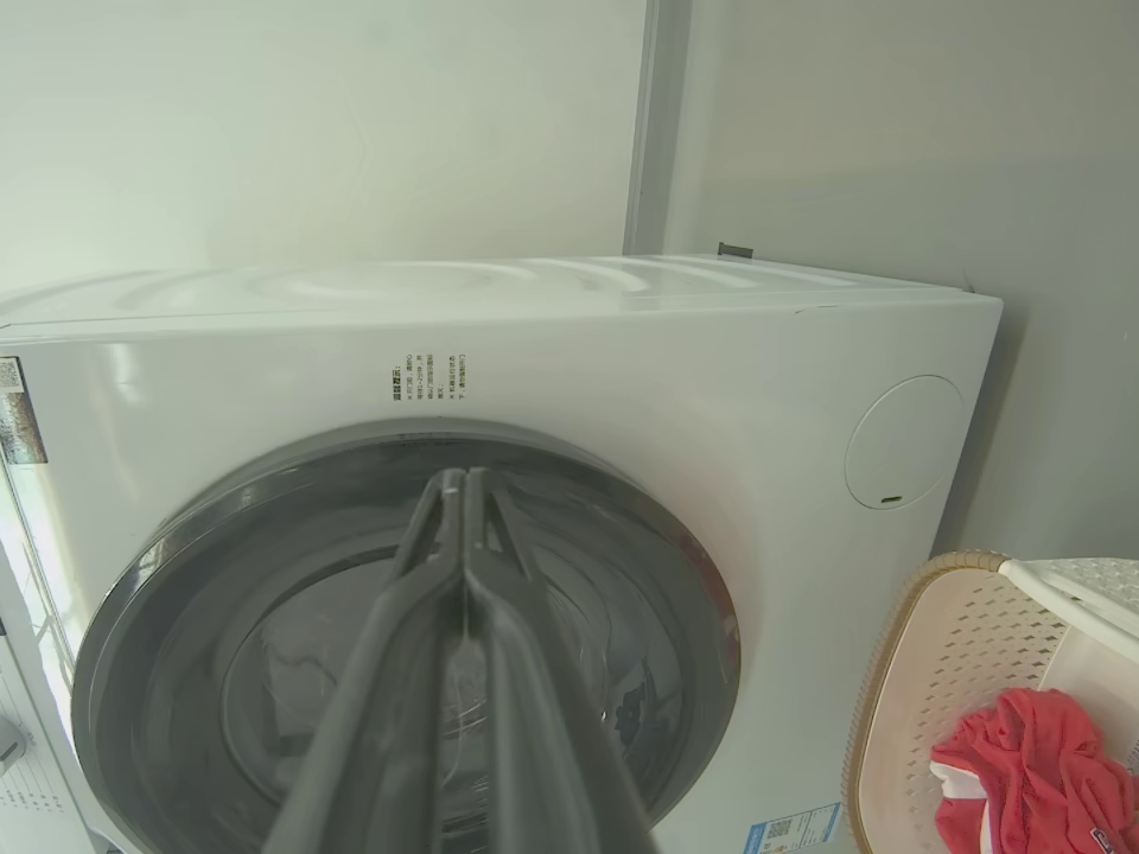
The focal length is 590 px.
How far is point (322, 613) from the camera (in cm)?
44.5
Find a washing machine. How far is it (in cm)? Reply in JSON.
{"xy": [133, 448], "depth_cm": 36.7}
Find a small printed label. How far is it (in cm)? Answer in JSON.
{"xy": [427, 377], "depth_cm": 37.7}
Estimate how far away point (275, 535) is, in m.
0.383
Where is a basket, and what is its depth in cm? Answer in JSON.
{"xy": [1098, 626], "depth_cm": 23.8}
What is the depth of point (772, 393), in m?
0.416
